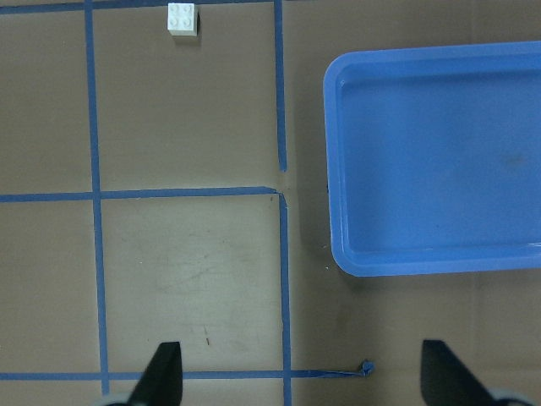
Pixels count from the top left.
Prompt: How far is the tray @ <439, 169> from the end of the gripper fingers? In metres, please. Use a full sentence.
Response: The gap between the jaw tips and the tray @ <439, 169> is about 0.399 m.

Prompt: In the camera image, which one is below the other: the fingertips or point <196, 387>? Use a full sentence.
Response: In the camera image, point <196, 387> is below the fingertips.

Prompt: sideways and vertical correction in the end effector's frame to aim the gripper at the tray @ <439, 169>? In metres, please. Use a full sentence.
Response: The alignment correction needed for the tray @ <439, 169> in gripper coordinates is 0.195 m to the right and 0.063 m up.

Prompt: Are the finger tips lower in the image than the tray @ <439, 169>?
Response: Yes.

